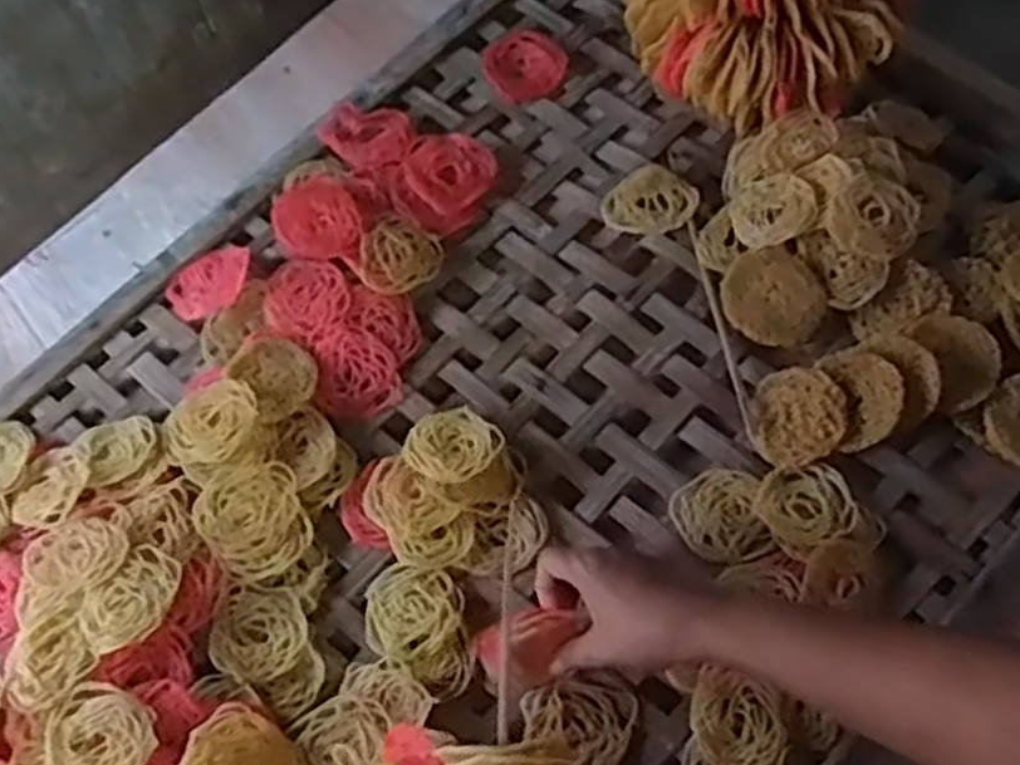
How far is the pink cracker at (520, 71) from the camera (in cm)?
83.9
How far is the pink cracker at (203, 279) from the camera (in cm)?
76.6
